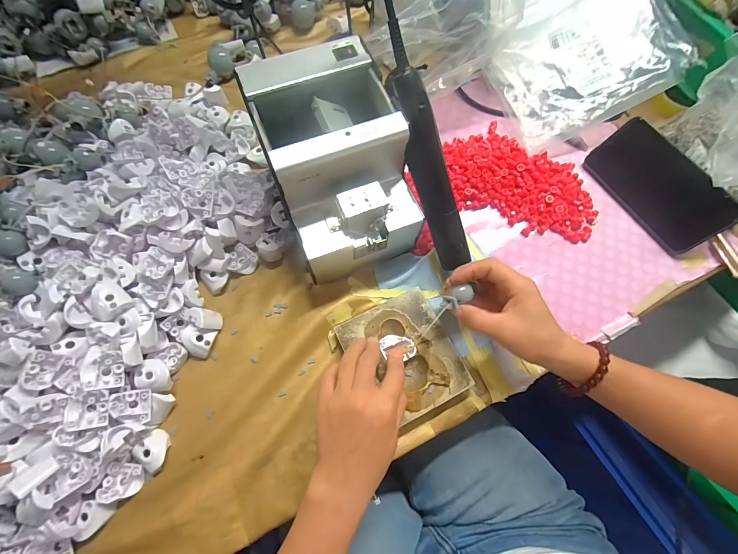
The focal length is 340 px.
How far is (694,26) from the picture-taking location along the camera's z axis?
466 millimetres

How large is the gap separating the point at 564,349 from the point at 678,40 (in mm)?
499

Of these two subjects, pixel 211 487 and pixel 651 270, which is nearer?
pixel 211 487

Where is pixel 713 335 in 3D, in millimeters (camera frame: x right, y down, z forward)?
(708, 120, 707)

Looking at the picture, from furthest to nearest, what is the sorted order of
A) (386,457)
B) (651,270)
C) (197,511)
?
(651,270), (197,511), (386,457)

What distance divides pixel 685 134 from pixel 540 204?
0.186 meters

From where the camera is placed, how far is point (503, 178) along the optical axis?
44.6cm

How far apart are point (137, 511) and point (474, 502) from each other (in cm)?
34.7

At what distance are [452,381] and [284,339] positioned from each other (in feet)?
0.600

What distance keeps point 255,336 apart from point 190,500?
0.161m

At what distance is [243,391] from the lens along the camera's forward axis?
361mm

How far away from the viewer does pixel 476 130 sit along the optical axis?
494mm

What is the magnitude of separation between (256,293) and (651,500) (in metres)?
0.873

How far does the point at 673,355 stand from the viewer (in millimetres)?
740

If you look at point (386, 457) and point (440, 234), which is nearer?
point (386, 457)

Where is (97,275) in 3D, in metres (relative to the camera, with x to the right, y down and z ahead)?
(-0.275, -0.001, 0.349)

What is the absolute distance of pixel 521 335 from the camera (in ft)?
0.971

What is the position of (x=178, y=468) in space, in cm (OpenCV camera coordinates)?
(-18.5, 18.5, 33.3)

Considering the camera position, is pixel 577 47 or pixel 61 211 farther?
pixel 577 47

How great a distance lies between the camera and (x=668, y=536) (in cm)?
67.6

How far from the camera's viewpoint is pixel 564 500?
1.355 ft

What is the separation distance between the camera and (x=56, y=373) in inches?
12.45

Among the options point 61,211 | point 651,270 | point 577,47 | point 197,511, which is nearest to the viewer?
point 197,511
